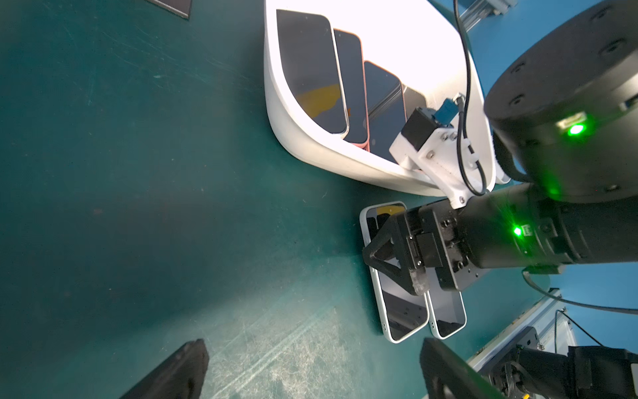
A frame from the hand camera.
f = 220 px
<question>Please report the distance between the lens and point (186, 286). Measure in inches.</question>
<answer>About 7.1 in.</answer>
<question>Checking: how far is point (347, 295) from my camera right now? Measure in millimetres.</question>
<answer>About 250 mm.</answer>
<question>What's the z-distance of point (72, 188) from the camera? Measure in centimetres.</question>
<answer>About 16.1 cm.</answer>
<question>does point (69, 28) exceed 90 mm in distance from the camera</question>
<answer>Yes.</answer>
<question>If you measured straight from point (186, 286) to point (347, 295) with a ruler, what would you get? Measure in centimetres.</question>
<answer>About 15.9 cm.</answer>
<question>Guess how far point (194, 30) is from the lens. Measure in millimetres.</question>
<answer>About 230 mm.</answer>
